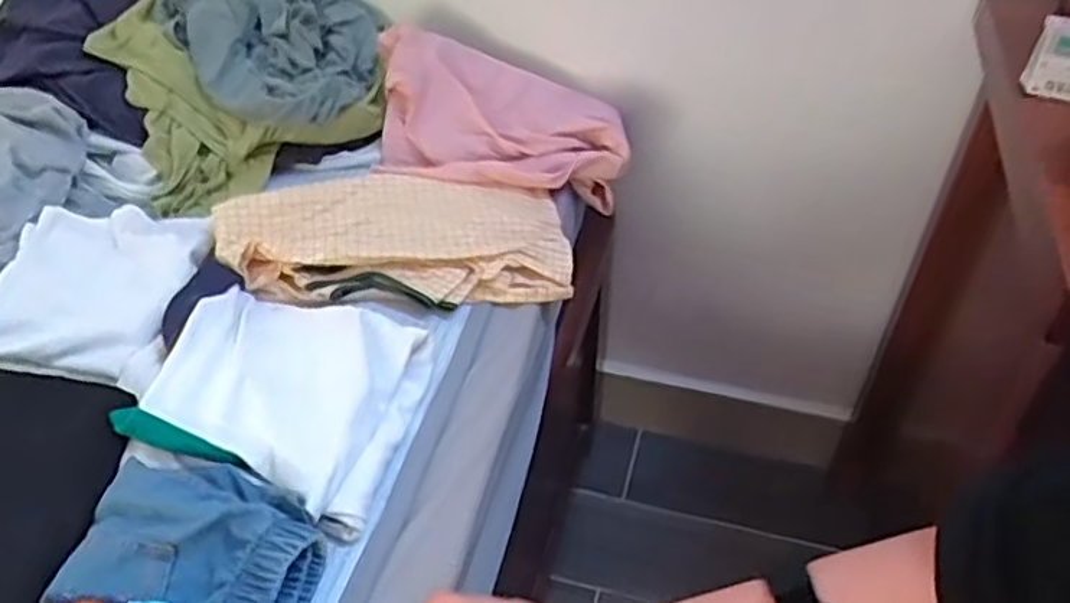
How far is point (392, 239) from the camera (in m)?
0.740
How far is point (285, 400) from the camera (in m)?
0.595
